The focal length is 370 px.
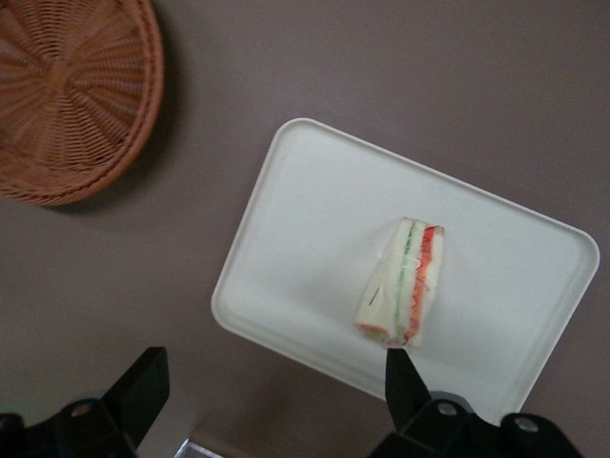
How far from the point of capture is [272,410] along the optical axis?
0.46 metres

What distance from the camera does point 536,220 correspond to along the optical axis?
1.311ft

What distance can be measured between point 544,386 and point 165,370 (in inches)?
17.30

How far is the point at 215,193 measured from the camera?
0.44 m

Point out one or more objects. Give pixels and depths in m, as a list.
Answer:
- tray (305, 220): 0.429 m
- reddish-brown basket (68, 94): 0.433 m

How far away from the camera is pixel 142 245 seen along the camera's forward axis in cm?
45.7

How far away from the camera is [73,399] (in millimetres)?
493

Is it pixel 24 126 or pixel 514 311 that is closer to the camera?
pixel 514 311

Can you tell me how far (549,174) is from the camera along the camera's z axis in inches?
15.49

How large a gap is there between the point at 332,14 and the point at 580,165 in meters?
0.31

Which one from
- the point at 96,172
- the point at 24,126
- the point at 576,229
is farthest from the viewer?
the point at 24,126

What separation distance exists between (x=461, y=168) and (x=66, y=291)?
0.51m

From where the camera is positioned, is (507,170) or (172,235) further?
(172,235)

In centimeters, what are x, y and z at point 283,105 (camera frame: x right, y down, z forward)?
(-2.7, -14.6, 41.9)

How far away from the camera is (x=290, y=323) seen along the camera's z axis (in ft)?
1.45

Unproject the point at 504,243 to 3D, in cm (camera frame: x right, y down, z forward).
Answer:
(21.7, 1.1, 40.6)

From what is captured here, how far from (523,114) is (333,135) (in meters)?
0.20

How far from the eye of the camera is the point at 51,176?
0.43 m
